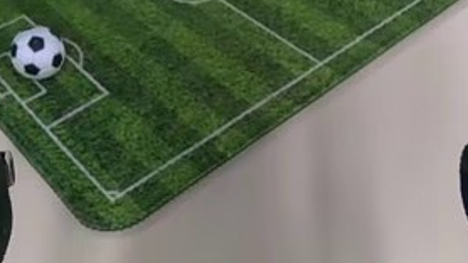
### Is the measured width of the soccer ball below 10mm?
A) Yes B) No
B

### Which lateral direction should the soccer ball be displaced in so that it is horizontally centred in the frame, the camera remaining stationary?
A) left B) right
B

